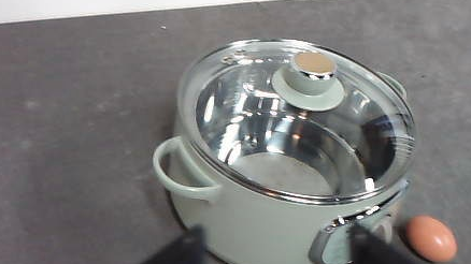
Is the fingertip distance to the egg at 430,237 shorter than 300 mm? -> No
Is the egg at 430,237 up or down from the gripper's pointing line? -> Down
